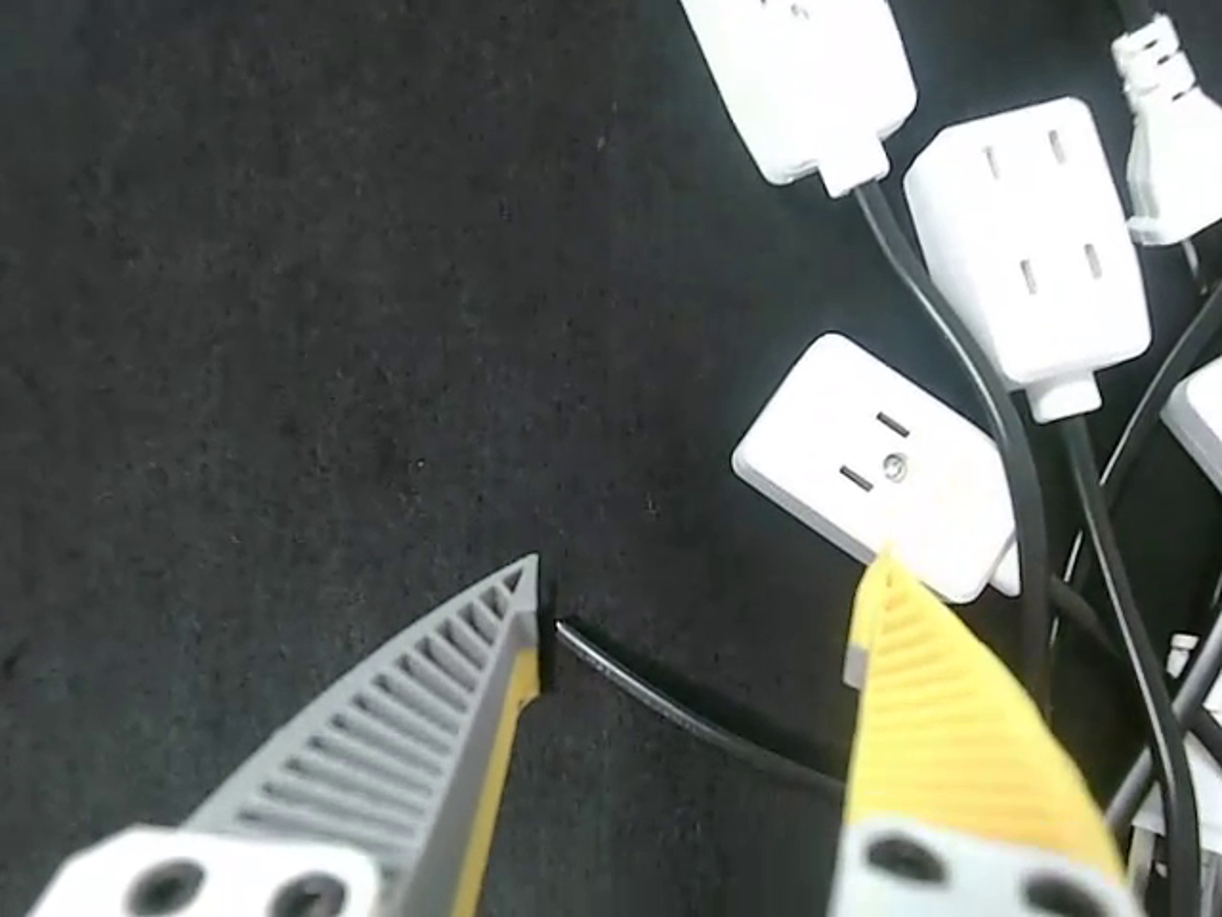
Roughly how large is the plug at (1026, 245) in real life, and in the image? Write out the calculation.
True span ≈ 5.4 cm
Opposite edges: (988, 118), (1077, 412)
Span in pixels = √((1077 − 988)² + (412 − 118)²) = 307 px
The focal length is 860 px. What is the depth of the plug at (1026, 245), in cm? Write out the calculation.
Depth = focal length × true span ÷ span in pixels = 860 × 5.4 ÷ 307 = 15.1 cm
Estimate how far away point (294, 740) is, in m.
0.09
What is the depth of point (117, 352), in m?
0.16
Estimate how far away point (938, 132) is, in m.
0.17
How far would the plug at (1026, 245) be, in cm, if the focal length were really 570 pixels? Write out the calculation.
Depth = focal length × true span ÷ span in pixels = 570 × 5.4 ÷ 307 = 10.0 cm
